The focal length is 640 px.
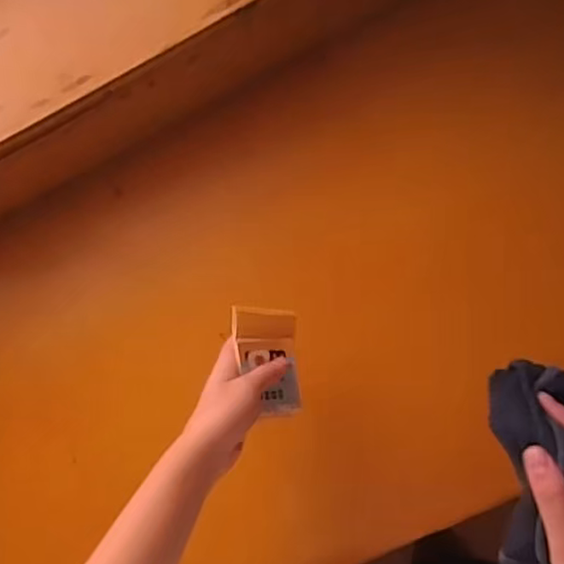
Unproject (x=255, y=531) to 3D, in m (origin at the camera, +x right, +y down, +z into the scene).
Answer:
(-0.027, 0.258, 0.635)

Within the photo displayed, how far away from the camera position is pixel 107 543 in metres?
0.410

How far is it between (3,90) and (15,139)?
0.143 ft

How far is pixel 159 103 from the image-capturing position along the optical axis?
63.9 centimetres

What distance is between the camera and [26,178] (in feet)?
2.179

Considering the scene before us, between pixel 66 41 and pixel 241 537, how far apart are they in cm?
50.0

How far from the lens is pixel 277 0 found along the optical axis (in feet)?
1.996

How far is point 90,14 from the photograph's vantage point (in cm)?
61.6

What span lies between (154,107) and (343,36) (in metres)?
0.212

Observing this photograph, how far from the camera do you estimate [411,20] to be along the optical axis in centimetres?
69.9

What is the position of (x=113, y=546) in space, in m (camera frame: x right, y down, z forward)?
(-0.112, 0.177, 0.409)

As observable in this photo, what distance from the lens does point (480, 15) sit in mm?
696

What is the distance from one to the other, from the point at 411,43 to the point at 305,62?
0.112 m

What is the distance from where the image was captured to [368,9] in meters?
0.677

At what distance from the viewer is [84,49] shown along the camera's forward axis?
2.005 ft

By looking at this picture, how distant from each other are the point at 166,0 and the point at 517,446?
1.601ft

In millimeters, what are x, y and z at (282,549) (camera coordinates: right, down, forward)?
(1, 278, 636)
